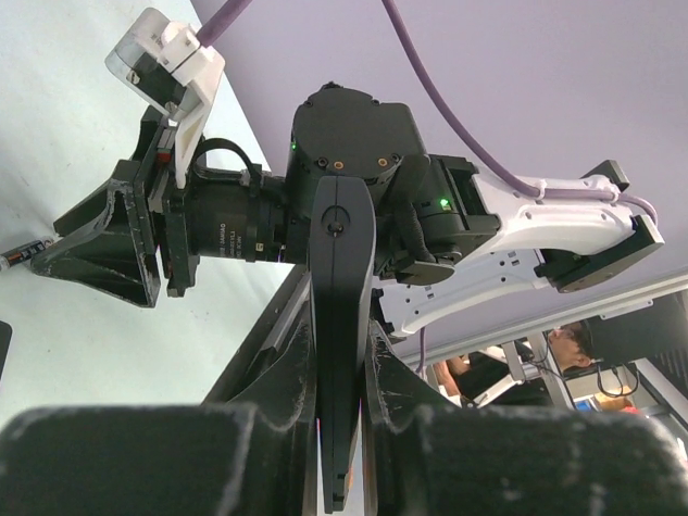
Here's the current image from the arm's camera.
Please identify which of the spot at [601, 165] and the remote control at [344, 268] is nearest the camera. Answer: the remote control at [344, 268]
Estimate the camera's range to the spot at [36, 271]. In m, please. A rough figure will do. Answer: ~0.27m
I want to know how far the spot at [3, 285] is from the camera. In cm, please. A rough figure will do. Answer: ~25cm
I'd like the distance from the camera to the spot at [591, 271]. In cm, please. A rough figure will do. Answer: ~41cm
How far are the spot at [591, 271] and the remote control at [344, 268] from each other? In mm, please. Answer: ~400mm
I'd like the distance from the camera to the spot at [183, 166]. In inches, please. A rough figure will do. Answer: ~9in
